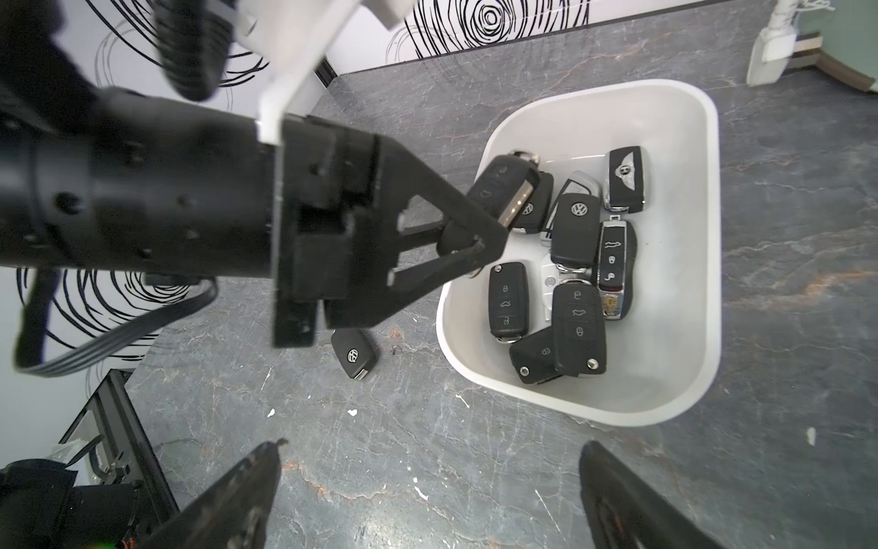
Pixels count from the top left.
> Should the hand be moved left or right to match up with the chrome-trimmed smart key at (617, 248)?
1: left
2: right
2
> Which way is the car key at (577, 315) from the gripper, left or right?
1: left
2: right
2
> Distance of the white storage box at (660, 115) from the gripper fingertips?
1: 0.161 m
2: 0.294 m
2
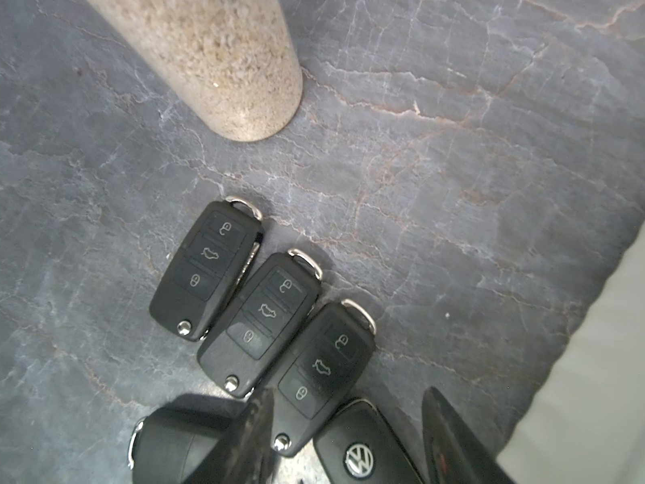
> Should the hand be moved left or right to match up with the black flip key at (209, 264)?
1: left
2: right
1
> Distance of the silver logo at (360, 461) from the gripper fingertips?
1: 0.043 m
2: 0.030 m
1
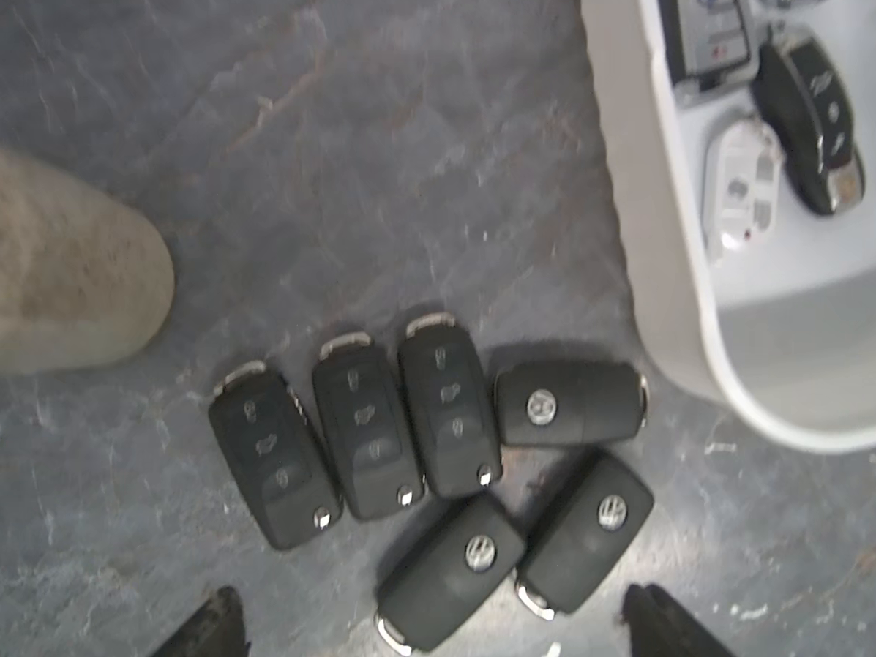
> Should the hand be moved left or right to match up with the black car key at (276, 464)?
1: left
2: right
1
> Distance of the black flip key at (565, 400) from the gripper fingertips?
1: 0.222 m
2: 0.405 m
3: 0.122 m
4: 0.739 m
3
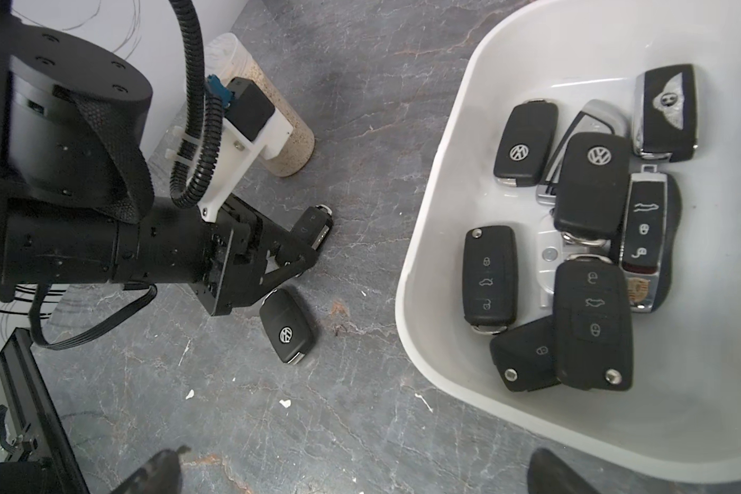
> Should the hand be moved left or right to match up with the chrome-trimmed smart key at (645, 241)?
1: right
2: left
1
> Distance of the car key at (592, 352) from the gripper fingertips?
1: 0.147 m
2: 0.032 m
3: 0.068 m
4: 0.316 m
1
